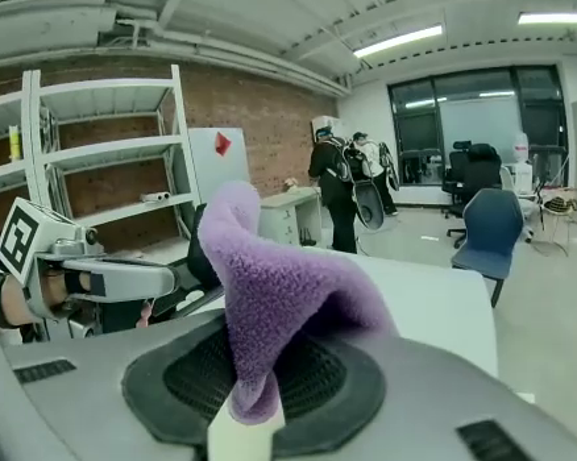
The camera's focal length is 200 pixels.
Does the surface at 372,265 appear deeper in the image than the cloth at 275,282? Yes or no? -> Yes.
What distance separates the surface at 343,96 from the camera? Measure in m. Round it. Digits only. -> 4.0
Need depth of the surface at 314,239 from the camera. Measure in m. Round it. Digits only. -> 2.9
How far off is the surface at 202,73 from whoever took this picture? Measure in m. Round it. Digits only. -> 1.8
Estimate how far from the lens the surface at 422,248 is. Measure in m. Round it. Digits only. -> 2.3
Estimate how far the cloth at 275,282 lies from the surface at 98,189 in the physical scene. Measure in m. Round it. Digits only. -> 2.1
